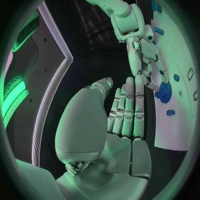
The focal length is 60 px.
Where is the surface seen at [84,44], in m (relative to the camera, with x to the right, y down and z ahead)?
(-0.409, -1.140, 1.153)

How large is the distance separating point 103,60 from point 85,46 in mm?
732

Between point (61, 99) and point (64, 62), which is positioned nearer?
point (61, 99)

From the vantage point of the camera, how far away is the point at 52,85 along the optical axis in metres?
0.946

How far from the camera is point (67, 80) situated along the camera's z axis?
1.034 metres

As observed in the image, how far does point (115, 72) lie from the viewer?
2.454 ft

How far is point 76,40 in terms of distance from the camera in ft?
3.513

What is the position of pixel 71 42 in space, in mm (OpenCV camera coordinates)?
(-764, -1218, 1081)

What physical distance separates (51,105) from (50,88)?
0.970ft

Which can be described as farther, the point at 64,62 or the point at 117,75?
the point at 64,62

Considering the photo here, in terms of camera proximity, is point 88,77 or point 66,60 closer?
point 88,77

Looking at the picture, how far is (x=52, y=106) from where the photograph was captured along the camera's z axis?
2.929 ft

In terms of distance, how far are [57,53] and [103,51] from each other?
1106 millimetres

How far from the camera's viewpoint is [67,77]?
1.083m

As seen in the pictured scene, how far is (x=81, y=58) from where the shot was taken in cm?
122.9

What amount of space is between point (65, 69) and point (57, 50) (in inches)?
18.46

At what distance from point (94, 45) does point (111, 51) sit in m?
0.458

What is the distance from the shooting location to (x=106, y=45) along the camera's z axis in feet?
3.370

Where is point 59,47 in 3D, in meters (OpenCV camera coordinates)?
(-1.007, -1.022, 0.920)

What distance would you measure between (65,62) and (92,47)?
2.457ft

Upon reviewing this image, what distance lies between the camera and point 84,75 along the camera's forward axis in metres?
0.918
